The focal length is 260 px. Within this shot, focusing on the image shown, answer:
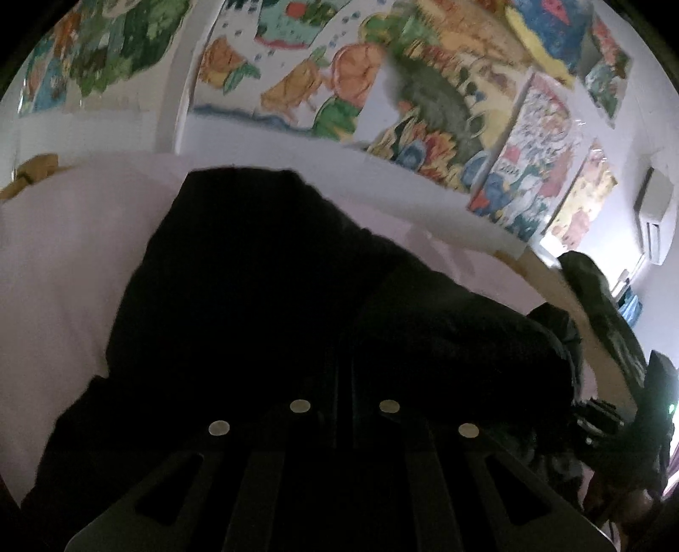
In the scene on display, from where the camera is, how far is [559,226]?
533 mm

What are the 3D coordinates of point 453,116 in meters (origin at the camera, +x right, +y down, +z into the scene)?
(0.192, -0.287, 0.341)

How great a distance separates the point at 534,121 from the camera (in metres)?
0.337

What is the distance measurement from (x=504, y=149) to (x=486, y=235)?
206mm

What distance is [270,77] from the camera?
0.879ft

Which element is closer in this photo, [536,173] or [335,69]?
[335,69]

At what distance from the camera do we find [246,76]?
0.258 metres

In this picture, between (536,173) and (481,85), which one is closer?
(481,85)

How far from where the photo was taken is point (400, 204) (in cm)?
45.0

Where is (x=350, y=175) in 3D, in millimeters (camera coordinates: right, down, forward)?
(18, -182, 399)

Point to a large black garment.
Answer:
[263,280]

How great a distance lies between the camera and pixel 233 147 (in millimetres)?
332

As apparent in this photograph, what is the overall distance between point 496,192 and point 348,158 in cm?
32.4

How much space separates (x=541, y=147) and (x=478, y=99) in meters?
0.208

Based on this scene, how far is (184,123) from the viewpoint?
286mm

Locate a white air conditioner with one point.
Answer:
(656, 212)

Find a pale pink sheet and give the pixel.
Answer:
[64, 272]

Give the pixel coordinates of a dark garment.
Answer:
(603, 306)

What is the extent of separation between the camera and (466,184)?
1.427 feet

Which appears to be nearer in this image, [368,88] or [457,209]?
[368,88]

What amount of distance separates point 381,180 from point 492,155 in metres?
0.234
